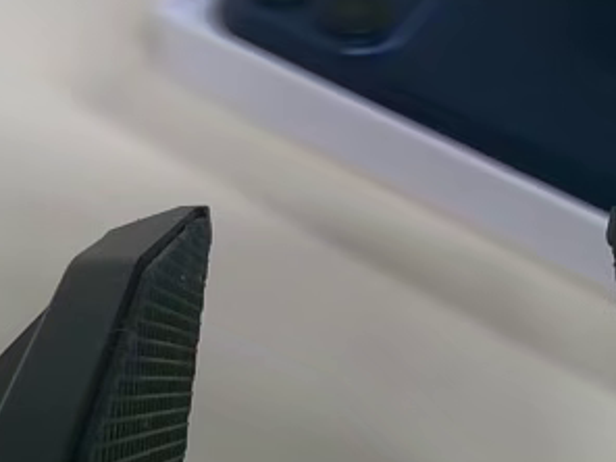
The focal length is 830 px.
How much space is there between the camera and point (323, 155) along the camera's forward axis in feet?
0.588

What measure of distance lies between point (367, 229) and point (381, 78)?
31mm

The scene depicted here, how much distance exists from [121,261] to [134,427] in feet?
0.052

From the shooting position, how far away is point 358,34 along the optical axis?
0.171 meters

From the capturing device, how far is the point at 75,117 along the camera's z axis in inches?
7.22

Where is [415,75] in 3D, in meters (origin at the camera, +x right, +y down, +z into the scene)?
(0.022, -0.032, 0.167)

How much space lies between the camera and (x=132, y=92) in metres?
0.188

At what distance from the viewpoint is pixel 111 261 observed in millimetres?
79

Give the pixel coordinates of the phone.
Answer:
[608,73]

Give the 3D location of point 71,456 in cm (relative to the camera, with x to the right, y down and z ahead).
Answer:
(-1.7, 1.6, 6.2)

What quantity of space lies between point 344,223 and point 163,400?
94 mm

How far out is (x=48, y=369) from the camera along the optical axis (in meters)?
0.068

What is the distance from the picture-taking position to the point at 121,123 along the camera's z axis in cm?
18.3

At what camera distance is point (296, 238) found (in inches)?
6.56
